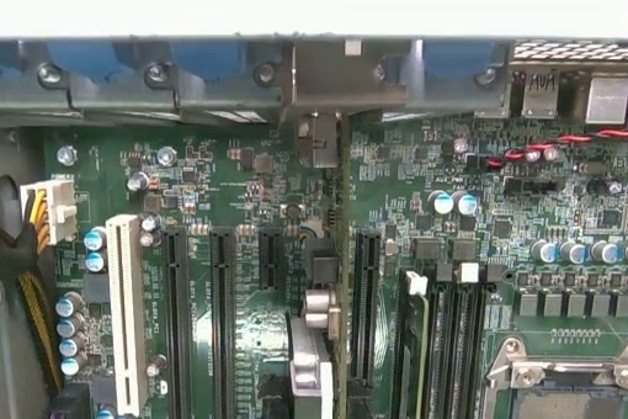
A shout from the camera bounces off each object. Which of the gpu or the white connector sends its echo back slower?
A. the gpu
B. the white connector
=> B. the white connector
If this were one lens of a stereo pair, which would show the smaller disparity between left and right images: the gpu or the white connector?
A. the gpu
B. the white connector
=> B. the white connector
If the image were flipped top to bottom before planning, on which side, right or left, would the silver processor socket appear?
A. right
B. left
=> A. right
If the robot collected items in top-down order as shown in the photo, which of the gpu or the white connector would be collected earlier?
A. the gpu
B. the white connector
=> B. the white connector
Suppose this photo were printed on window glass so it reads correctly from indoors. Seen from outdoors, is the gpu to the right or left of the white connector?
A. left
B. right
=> A. left
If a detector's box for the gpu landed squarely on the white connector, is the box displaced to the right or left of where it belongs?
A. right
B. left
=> B. left
